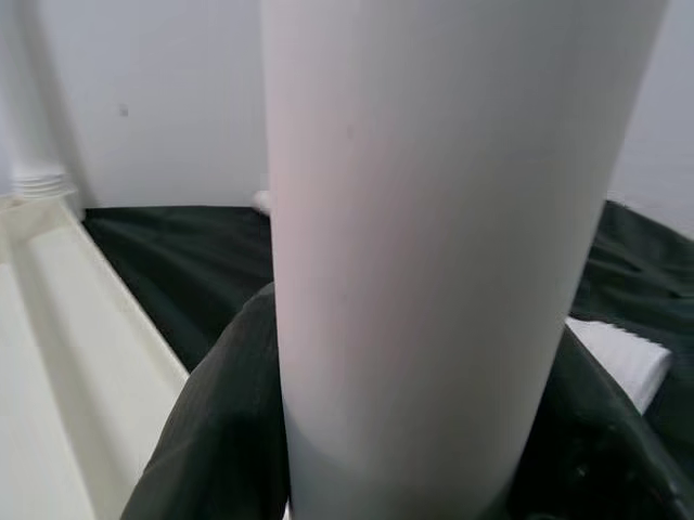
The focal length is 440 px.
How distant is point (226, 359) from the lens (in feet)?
0.203

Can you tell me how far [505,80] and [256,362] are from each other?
0.153 feet

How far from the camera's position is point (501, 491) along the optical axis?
60mm

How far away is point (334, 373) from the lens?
0.174 feet

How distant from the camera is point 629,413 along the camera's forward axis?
0.056m

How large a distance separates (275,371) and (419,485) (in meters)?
0.024

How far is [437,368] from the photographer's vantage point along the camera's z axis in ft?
0.171

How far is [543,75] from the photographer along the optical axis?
4.4 centimetres

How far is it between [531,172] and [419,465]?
38 millimetres

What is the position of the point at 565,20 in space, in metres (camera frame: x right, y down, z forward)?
(0.021, -0.023, 0.042)

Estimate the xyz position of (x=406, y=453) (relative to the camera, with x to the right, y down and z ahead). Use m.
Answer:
(0.008, 0.025, 0.054)

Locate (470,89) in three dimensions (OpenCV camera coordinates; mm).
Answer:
(13, -17, 44)

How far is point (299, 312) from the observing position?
54mm

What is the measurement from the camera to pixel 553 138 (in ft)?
0.154

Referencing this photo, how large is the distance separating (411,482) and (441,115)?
0.147 feet

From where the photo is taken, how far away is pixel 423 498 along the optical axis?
56mm
